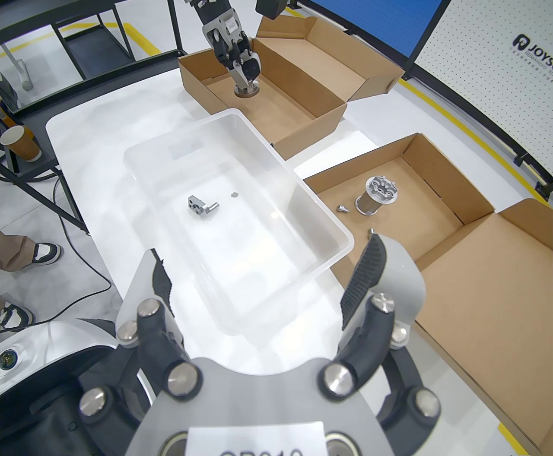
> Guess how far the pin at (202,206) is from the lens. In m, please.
Roughly 0.350 m.
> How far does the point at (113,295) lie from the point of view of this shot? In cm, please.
Roughly 88.4 cm.
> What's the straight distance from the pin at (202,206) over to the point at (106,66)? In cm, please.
Roughly 202.1 cm.
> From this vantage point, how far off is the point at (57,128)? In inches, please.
Roughly 16.5 in.
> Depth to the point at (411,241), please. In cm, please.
Roughly 38.2 cm.
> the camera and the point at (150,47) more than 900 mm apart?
Yep.
